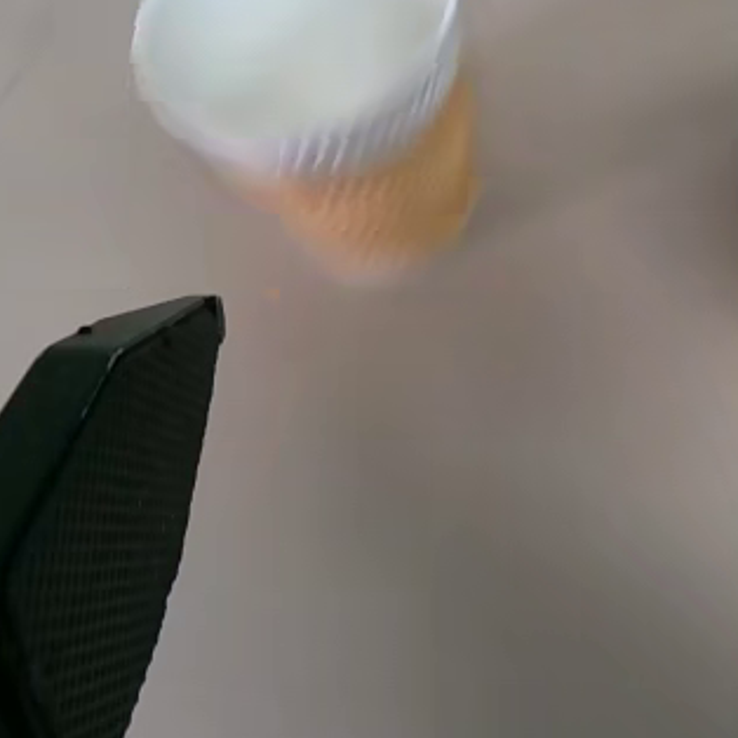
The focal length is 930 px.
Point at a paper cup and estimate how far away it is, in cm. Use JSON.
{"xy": [302, 10], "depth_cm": 23.0}
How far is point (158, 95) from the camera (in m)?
0.199
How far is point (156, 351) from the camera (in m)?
0.082
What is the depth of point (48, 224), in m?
0.291
